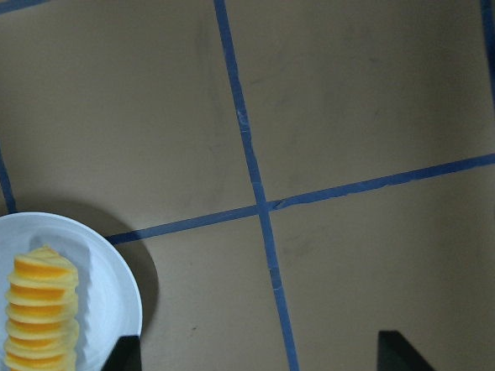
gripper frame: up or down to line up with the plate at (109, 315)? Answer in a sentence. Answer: Shift down.
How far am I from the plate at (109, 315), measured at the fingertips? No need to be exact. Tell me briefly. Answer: 0.28 m, roughly.
